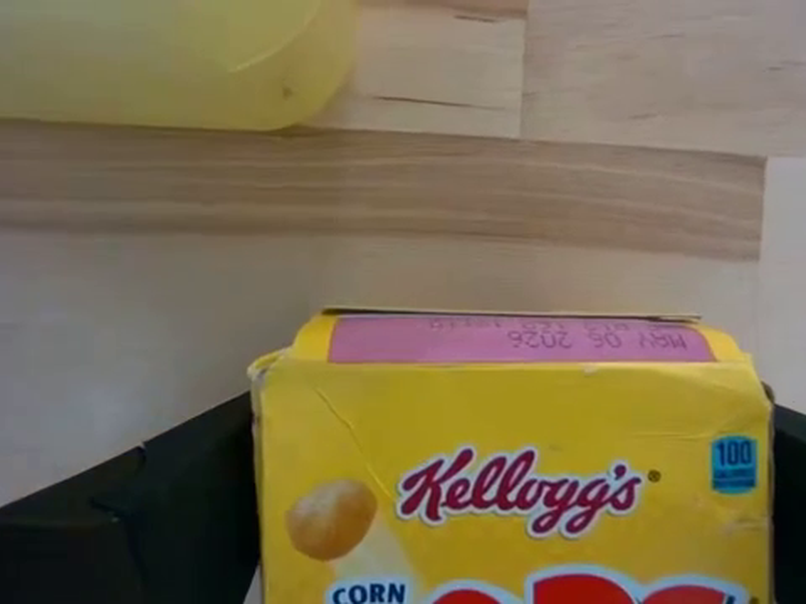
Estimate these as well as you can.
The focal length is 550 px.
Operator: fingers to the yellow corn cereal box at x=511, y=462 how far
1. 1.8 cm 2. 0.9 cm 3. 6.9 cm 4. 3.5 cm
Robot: 4.
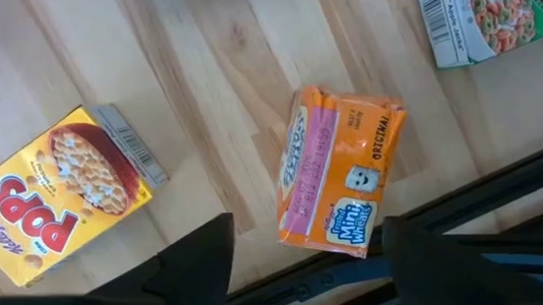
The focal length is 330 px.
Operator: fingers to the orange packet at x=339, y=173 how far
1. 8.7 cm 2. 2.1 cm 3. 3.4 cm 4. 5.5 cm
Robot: 3.
